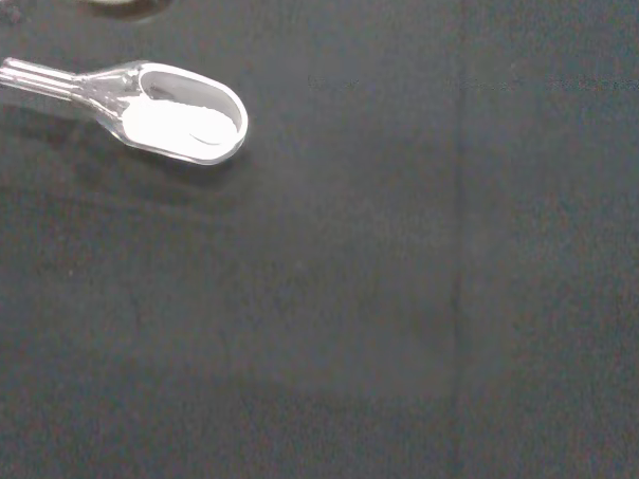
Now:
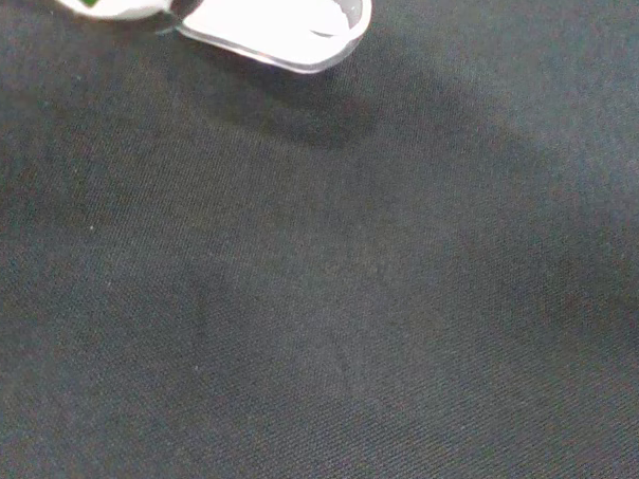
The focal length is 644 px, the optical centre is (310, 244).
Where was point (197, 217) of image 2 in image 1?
[138, 262]
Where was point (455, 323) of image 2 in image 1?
[302, 318]
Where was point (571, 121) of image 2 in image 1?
[392, 183]
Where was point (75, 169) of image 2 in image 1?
[61, 237]
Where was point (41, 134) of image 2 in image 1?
[40, 217]
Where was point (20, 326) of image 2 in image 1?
[31, 333]
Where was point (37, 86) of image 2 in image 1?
[37, 186]
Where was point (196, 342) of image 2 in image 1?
[137, 337]
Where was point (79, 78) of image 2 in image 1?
[63, 179]
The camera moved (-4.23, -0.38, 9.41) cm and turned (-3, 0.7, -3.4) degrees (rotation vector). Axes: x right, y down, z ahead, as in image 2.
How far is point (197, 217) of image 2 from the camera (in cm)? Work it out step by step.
Match in image 1: (138, 262)
Lens distortion: small
Without the rotation = (138, 262) rotated by (3, -0.7, 3.4) degrees = (130, 218)
Parallax in x = 130 - 197 = -67 px
Pixels from centre = 130 - 310 = -180 px
Depth = (focal length × move right - pixels from centre × move ahead) / parallax = (644 × (-4.23) - (-180) × 9.41) / (-67) = (-2724.12 - (-1693.8)) / (-67) = -1030.32 / (-67) = 15.4 cm
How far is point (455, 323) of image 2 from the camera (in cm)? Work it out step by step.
Match in image 1: (302, 318)
Lens distortion: small
Without the rotation = (302, 318) rotated by (3, -0.7, 3.4) degrees = (291, 283)
Parallax in x = 291 - 455 = -164 px
Pixels from centre = 291 - 310 = -19 px
Depth = (focal length × move right - pixels from centre × move ahead) / parallax = (644 × (-4.23) - (-19) × 9.41) / (-164) = (-2724.12 - (-178.79)) / (-164) = -2545.33 / (-164) = 15.5 cm
